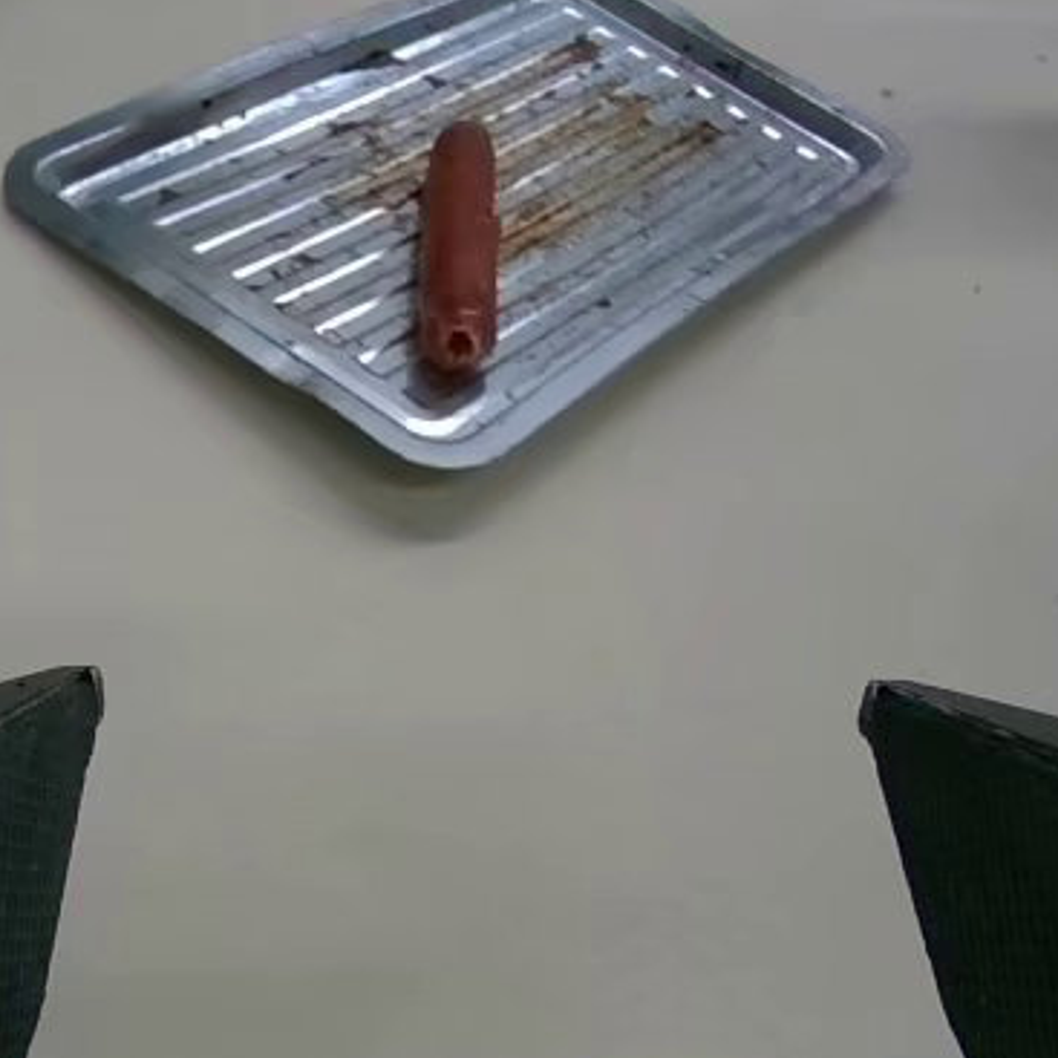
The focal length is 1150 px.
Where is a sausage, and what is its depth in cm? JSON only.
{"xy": [459, 234], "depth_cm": 25.3}
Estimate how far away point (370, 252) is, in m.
0.258
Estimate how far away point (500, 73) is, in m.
0.317
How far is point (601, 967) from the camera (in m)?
0.167
